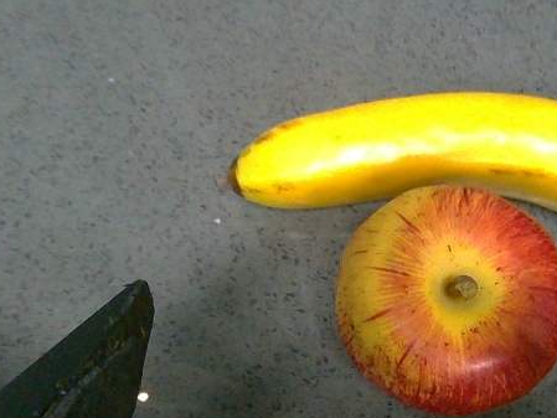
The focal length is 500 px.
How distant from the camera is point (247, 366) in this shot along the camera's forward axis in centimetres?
18.9

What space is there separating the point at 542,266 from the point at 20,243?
204 millimetres

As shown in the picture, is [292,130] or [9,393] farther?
[292,130]

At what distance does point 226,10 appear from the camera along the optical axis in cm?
27.5

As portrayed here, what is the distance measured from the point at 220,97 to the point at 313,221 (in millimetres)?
83

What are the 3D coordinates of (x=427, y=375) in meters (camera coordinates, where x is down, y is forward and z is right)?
(0.043, 0.128, 0.039)

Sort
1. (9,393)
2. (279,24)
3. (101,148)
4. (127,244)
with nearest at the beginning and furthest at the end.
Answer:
(9,393)
(127,244)
(101,148)
(279,24)

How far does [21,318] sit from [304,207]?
12.2 centimetres

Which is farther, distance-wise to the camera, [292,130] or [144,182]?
[144,182]

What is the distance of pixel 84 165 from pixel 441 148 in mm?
161

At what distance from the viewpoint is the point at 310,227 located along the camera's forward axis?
0.211 meters

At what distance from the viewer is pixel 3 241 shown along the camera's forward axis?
222 mm

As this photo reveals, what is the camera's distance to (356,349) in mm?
146

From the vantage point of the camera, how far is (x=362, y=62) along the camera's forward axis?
24.7cm

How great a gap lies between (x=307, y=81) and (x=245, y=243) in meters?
0.091

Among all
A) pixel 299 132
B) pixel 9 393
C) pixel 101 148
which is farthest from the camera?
pixel 101 148

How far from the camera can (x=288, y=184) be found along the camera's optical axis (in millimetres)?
191

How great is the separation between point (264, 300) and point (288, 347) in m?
0.021

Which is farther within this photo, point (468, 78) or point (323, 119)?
point (468, 78)

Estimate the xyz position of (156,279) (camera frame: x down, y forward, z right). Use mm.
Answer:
(29, 207, -50)

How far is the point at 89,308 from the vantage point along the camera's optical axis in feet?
0.672

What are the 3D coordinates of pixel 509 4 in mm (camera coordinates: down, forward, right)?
(-110, 254, 124)

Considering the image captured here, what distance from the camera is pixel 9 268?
0.707ft
